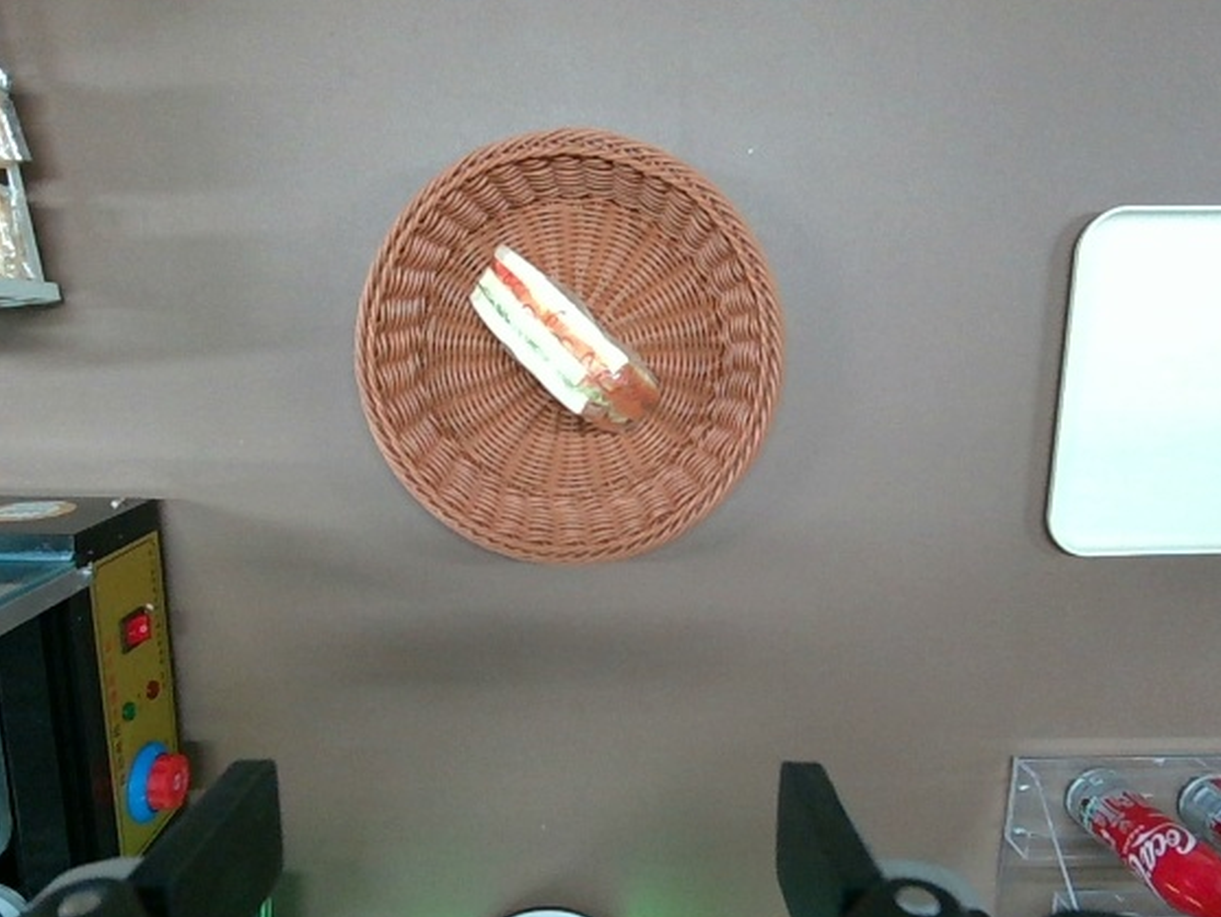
Query: Judging by the image, how wide do you think the sandwich is? Measure in centimeters. Tell me briefly.
Result: Approximately 5.2 cm.
Query: camera to the sandwich distance pls
Measure in centimeters. Tell me briefly.
Result: Looks like 53.0 cm.
Query: Please tell me how long the sandwich is. Measure in centimeters. Tell me briefly.
Result: Around 14.7 cm, longest side.
